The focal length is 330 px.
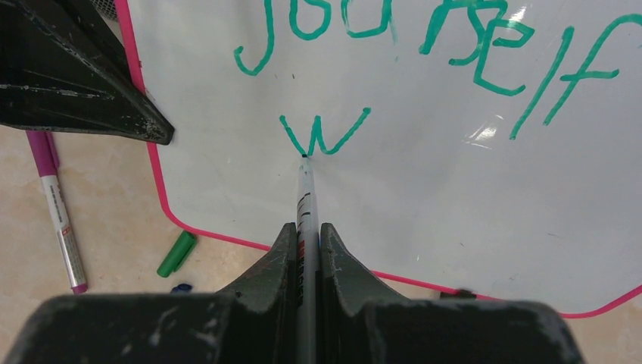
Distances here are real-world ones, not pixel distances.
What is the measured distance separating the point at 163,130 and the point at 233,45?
0.227 ft

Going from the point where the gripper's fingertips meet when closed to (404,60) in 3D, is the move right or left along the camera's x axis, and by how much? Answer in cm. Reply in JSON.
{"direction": "right", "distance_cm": 4.1}

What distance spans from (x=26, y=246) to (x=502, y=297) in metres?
0.392

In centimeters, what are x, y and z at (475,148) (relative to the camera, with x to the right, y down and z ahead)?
(8.1, -1.9, 17.1)

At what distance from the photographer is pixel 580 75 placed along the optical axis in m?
0.140

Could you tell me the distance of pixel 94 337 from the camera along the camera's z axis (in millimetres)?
31

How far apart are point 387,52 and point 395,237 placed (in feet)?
0.420

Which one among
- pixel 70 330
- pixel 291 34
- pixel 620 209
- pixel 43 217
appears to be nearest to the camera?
pixel 70 330

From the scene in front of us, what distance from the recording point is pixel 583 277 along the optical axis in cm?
22.6

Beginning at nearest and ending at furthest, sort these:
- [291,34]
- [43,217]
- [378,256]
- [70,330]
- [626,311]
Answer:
[70,330] < [291,34] < [378,256] < [43,217] < [626,311]

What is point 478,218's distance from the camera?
0.671 ft

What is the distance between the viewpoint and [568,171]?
0.172 meters

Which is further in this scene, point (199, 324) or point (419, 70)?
point (419, 70)

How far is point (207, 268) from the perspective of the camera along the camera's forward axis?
10.96 inches

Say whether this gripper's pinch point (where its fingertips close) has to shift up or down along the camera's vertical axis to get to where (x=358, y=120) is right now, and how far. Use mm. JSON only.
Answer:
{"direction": "up", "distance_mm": 53}

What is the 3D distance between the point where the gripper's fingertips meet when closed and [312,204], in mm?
14

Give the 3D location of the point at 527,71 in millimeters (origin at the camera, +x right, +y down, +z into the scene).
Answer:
(90, -49, 142)

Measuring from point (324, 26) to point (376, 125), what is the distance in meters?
0.055

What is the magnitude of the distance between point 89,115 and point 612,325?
44.6cm

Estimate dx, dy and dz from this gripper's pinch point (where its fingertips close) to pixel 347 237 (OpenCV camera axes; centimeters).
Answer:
(2.3, 1.8, 8.6)

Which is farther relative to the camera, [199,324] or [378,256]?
[378,256]

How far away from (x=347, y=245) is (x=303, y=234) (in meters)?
0.129

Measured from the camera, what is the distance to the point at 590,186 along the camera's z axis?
0.177 metres

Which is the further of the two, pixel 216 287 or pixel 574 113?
pixel 216 287

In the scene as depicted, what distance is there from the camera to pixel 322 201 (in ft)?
0.703

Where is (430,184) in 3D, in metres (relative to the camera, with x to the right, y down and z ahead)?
(0.064, 0.000, 0.192)

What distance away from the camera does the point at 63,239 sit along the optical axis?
10.37 inches
